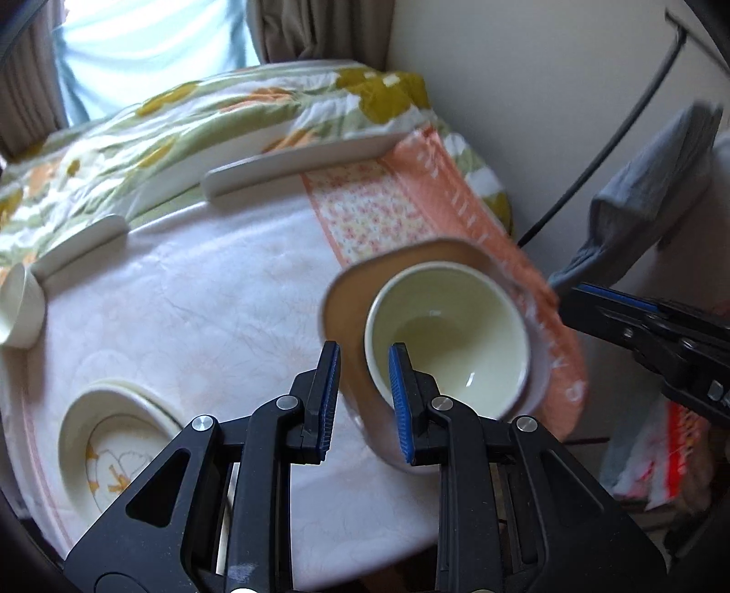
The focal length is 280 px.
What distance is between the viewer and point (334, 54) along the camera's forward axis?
3.251 ft

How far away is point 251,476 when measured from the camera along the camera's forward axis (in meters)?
0.05

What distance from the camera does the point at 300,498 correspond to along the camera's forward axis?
0.514 ft

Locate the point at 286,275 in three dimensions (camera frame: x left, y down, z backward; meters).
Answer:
(0.071, -0.002, -0.247)

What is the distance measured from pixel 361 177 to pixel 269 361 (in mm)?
229

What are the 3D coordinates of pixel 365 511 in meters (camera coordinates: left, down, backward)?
(0.000, 0.175, -0.157)

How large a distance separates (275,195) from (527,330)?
0.28 metres

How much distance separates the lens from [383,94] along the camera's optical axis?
638 mm

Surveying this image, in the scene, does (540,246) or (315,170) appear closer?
(315,170)

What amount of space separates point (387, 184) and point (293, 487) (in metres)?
0.32

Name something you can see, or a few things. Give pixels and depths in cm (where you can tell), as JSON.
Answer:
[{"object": "orange cloth", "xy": [434, 192], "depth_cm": 30.7}, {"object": "small white bowl", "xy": [18, 300]}, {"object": "pale cream bowl", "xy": [447, 337], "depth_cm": 20.2}]

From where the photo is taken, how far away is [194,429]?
0.06 meters

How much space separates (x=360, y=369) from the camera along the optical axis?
163 mm

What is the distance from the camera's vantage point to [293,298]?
23.7 cm

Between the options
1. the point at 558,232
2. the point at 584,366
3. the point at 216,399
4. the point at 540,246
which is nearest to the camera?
the point at 216,399

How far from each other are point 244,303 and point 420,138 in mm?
264

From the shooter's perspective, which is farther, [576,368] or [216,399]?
[576,368]

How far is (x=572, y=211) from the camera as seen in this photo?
57.4 cm
